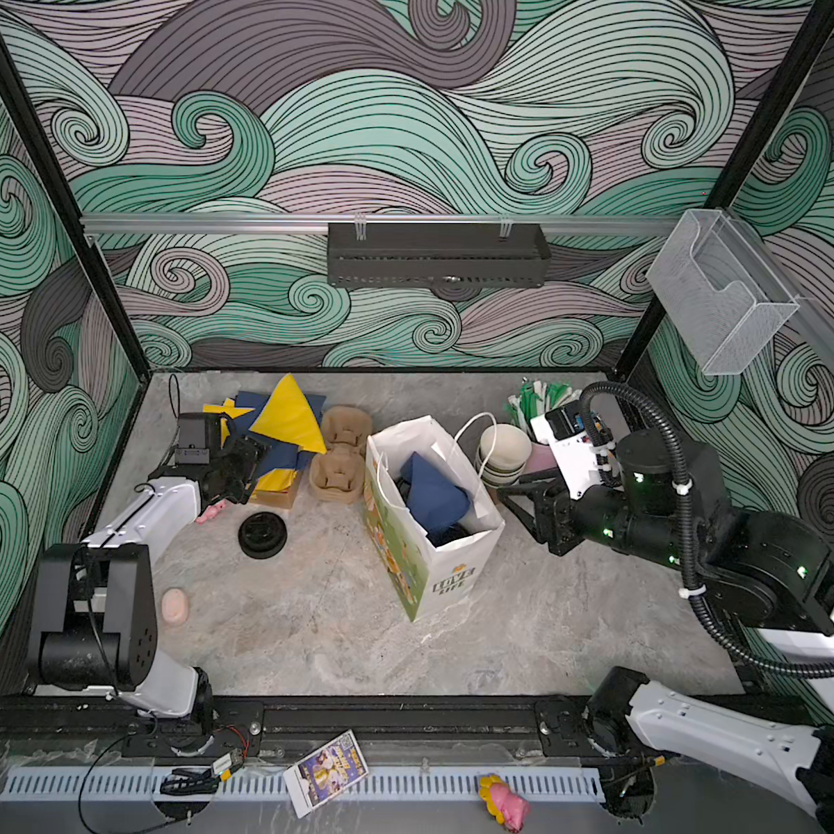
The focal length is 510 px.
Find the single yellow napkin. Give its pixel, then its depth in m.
(285, 415), 1.057 m
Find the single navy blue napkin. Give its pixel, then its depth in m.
(436, 504), 0.773 m
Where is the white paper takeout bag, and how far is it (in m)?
(435, 521), 0.758 m
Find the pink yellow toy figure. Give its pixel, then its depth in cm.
(508, 806), 66.4 cm
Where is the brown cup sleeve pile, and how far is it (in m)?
(337, 473), 1.014 m
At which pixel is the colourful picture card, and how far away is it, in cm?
(316, 779), 69.5 cm
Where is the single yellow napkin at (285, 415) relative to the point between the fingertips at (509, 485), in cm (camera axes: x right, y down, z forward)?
-33.5, -8.1, 45.4
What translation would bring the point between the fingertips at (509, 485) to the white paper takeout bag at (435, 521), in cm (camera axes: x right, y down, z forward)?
-6.6, 7.7, 15.5
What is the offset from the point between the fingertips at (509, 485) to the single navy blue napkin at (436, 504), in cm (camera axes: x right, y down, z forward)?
-6.2, 5.3, 16.9
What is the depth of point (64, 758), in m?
0.73
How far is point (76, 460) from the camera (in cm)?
99.6
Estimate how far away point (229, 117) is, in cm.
84.0
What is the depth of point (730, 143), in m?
0.86
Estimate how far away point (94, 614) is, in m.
0.47
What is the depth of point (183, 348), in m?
1.24
